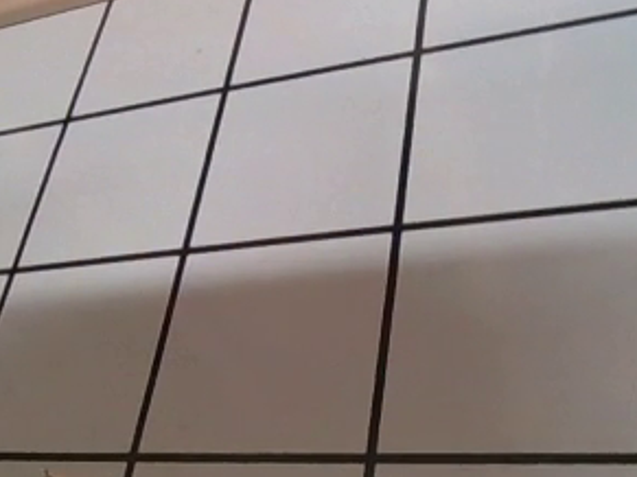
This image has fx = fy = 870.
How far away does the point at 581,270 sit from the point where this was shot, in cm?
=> 31.6 centimetres
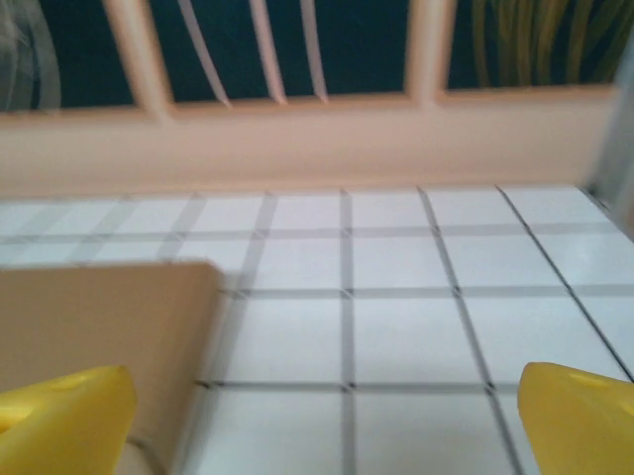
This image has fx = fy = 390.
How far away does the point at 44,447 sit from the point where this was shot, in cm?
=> 6.6 centimetres
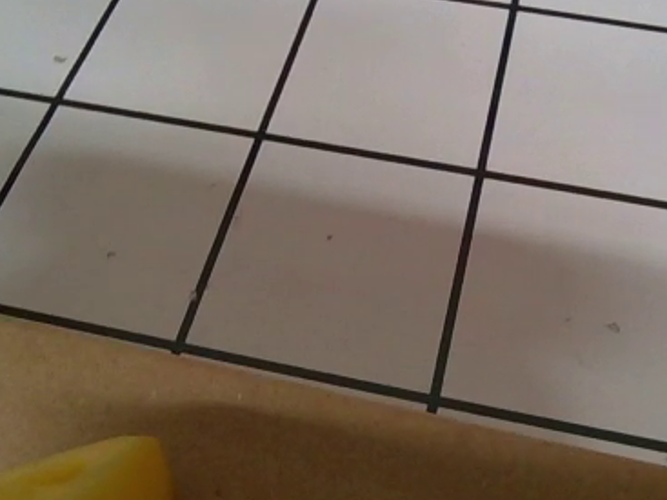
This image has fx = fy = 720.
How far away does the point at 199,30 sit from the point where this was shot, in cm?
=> 35.9 centimetres
